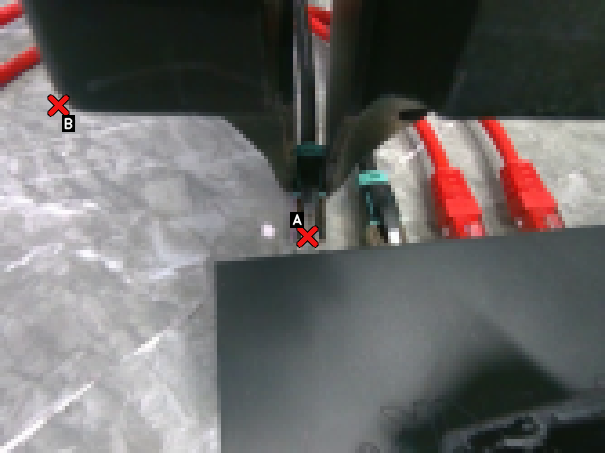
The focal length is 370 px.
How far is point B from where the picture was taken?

163 mm

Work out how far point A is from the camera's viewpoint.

130 mm

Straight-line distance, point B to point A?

127 mm

